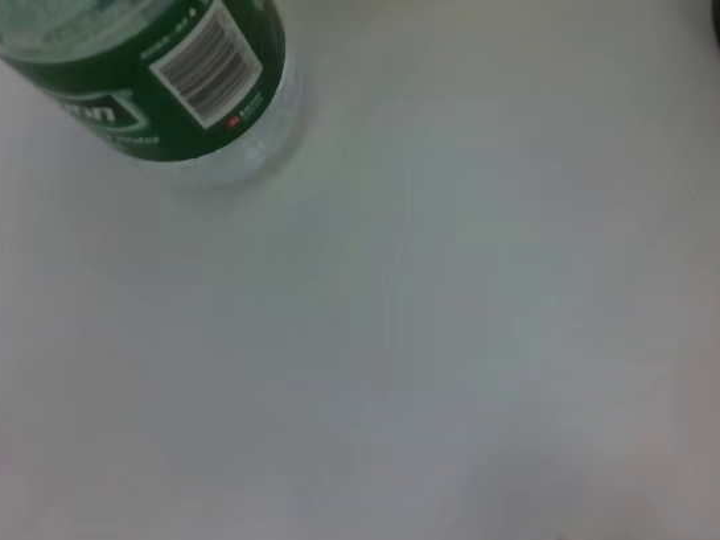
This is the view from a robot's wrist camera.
1. Tell which is farther away: the bottle at pixel (165, 81) or the spot at (396, 421).
spot at (396, 421)
2. Give the depth of the white table at pixel (412, 366) relative to the camera. [millimeters] A rough figure will do. Leave out the unit.
214
3. Work out how far the spot at (618, 379) is from the camera's viewpoint. [millimeters] A rough figure will do. Leave out the unit.
203
